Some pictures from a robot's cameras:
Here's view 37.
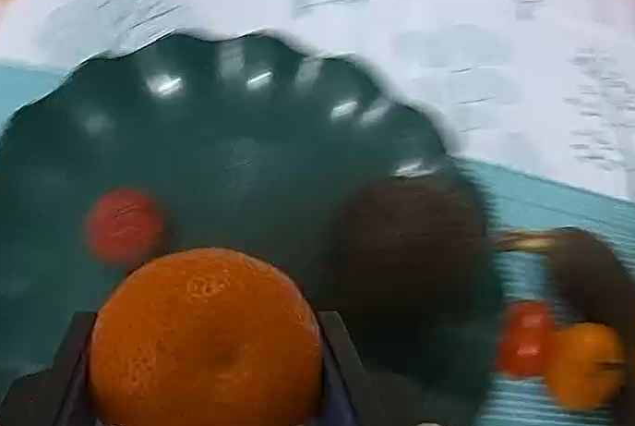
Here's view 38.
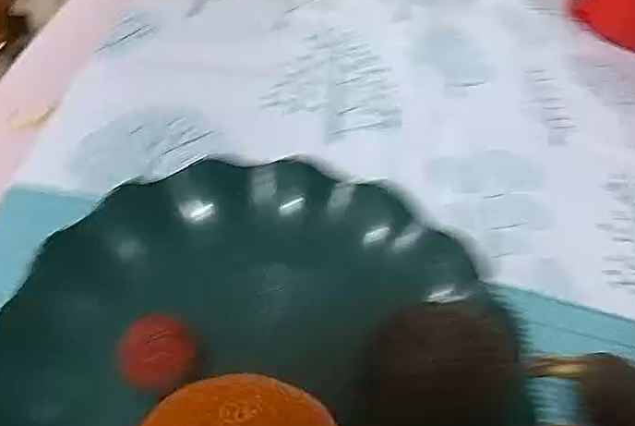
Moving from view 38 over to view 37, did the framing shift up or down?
Down.
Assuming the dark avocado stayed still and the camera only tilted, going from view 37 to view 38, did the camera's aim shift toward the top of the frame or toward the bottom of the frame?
Toward the top of the frame.
